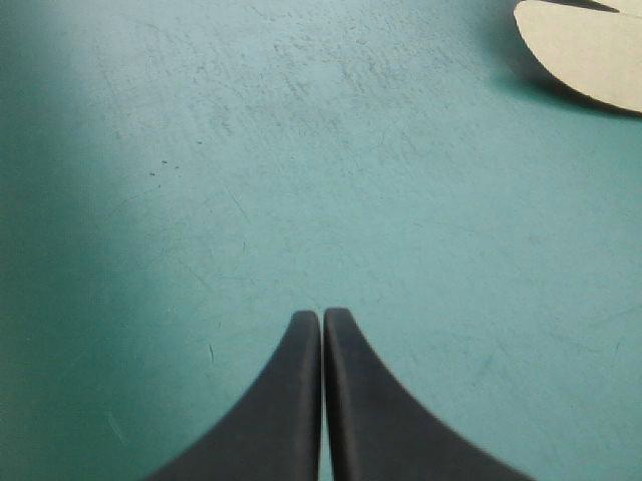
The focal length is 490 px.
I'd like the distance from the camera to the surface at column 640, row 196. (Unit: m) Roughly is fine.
0.35 m.
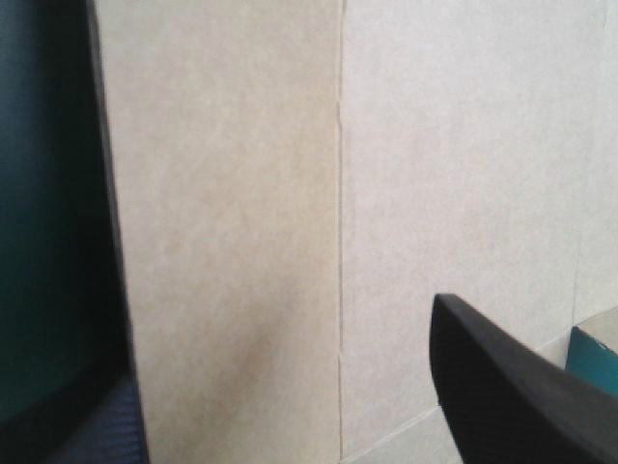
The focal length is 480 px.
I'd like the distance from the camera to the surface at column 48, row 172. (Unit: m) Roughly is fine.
0.12 m.
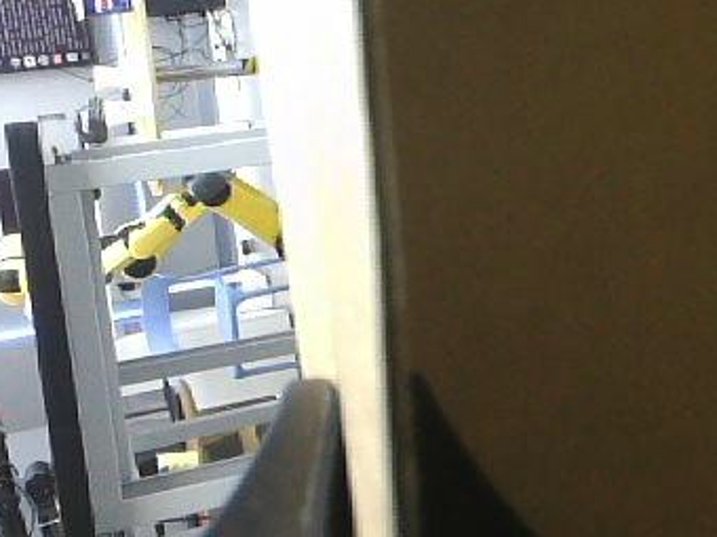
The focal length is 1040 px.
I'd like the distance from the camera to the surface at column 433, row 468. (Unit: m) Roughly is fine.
0.09 m.
